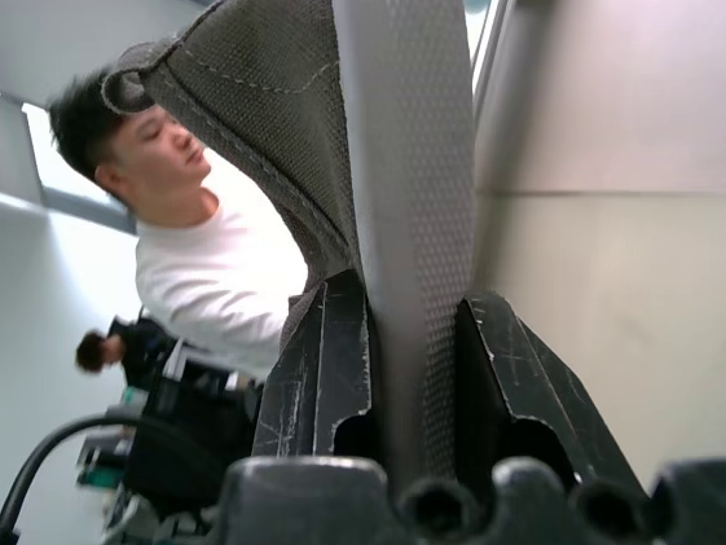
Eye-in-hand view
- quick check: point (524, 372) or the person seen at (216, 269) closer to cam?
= point (524, 372)
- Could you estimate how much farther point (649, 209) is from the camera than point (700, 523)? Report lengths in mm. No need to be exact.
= 247
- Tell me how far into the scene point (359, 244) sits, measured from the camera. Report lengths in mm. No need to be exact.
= 78
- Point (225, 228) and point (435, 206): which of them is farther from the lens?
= point (225, 228)
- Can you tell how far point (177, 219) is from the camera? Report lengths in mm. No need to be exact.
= 875
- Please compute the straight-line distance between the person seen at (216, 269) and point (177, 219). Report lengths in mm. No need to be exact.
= 108
